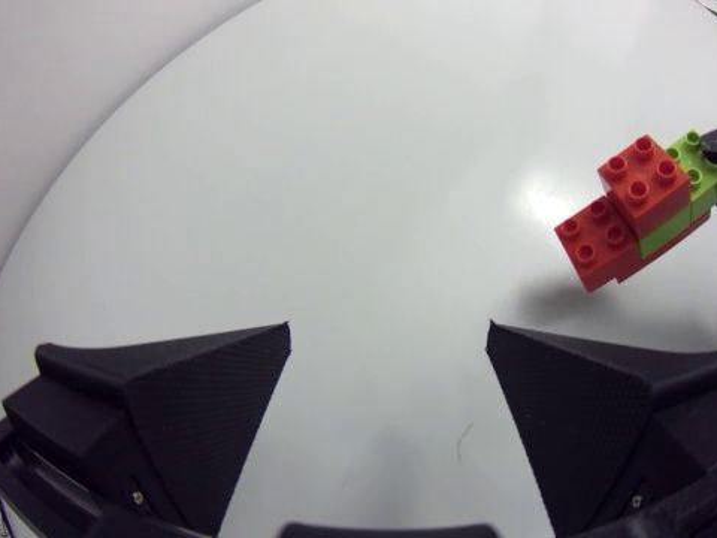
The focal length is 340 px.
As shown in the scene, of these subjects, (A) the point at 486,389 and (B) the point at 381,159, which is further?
(B) the point at 381,159

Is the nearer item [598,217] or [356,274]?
[598,217]

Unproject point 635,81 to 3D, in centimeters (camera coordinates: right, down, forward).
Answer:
(27.0, -18.0, 21.0)

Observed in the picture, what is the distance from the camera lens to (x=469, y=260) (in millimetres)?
184

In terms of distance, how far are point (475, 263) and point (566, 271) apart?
0.182 ft

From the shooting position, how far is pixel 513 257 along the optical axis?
7.06 inches

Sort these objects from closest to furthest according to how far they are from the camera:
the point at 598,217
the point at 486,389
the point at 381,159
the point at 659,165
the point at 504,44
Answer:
the point at 659,165 → the point at 598,217 → the point at 486,389 → the point at 381,159 → the point at 504,44

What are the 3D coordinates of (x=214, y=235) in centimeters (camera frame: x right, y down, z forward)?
(-10.3, -2.2, 22.7)

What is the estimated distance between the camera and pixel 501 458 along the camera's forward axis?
0.142m

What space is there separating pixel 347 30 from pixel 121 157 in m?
0.290

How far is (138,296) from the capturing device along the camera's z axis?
0.223 metres

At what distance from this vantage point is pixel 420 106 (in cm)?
23.5

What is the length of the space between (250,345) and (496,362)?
0.250ft

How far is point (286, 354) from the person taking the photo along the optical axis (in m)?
0.115

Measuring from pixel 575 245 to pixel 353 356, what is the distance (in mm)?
124

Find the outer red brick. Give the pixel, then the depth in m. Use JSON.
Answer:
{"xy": [599, 244], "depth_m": 0.118}

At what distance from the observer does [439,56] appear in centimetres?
25.7

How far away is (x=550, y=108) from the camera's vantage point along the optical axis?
21.4 centimetres
